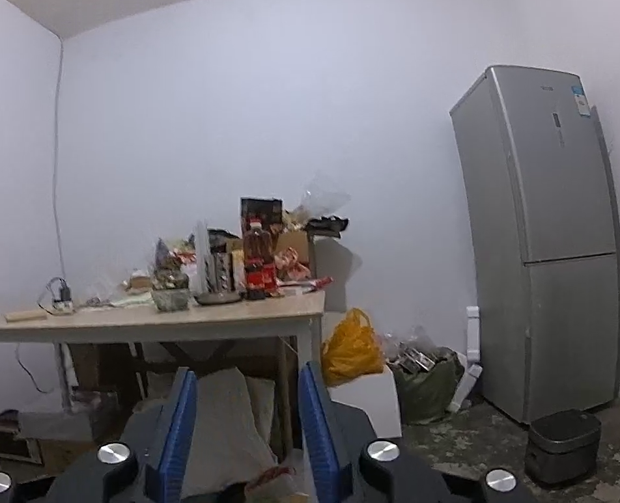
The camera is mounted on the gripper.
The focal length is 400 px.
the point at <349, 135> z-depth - 7.2 feet
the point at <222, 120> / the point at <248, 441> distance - 5.7 feet
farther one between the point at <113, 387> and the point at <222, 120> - the point at <222, 120>
